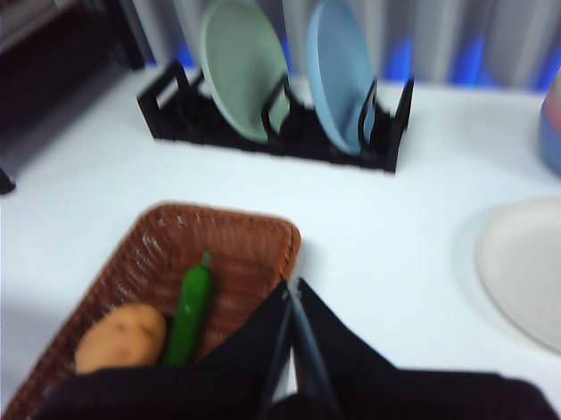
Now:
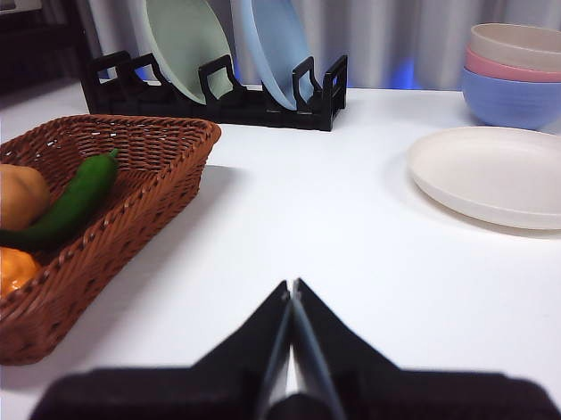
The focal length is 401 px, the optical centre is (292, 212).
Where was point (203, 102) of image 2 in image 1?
[264, 138]
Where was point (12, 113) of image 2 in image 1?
[78, 135]
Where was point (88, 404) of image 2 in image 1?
on the gripper
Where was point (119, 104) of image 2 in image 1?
[182, 133]
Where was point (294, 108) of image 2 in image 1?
[358, 152]
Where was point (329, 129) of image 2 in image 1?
[393, 170]
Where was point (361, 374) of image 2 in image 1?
on the gripper
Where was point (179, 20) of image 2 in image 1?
[235, 49]
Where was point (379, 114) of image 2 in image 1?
[445, 140]
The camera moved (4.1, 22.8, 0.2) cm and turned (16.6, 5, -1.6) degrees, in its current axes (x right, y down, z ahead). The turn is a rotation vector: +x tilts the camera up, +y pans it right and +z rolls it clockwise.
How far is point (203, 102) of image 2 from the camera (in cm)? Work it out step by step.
Match in image 1: (264, 138)
Lens distortion: small
With the camera's turn undone = (264, 138) rotated by (-16.6, -5, 1.6) degrees = (229, 254)
Disparity in y = 254 − 102 = 152 px
Pixels from centre = 254 − 212 = 42 px
Depth = (focal length × move down − pixels from centre × move ahead) ÷ disparity = (401 × 22.8 − 42 × 0.2) ÷ 152 = (9142.8 − 8.4) ÷ 152 = 9134.4 ÷ 152 = 60.1 cm
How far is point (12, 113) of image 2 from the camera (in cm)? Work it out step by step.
Match in image 1: (78, 135)
Lens distortion: small
With the camera's turn undone = (78, 135) rotated by (-16.6, -5, 1.6) degrees = (35, 245)
Disparity in y = 245 − 113 = 132 px
Pixels from centre = 245 − 212 = 33 px
Depth = (focal length × move down − pixels from centre × move ahead) ÷ disparity = (401 × 22.8 − 33 × 0.2) ÷ 132 = (9142.8 − 6.6) ÷ 132 = 9136.2 ÷ 132 = 69.2 cm
